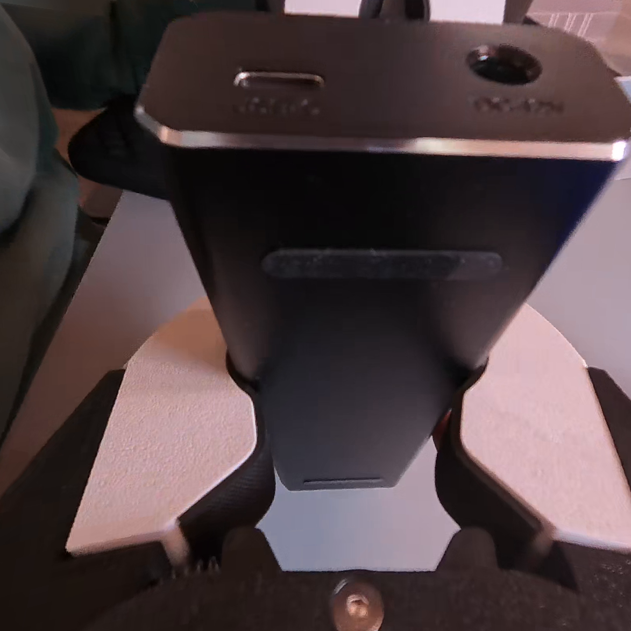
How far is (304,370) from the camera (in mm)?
80

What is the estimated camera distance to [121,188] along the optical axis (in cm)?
33.9

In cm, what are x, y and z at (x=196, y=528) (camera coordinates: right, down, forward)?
(-1.7, 3.1, 6.7)

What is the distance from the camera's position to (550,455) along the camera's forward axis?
2.70 inches

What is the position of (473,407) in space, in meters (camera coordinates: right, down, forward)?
(0.030, 0.017, 0.079)

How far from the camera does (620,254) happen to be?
31.4cm

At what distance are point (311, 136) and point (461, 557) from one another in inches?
2.17

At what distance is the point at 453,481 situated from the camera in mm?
72

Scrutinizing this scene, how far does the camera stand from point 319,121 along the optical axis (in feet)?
0.131

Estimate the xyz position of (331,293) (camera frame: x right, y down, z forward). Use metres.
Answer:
(0.003, -0.003, 0.059)

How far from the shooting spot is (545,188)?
42 mm

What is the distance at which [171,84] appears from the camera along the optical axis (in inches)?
1.69

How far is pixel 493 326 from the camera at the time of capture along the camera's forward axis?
0.223 ft
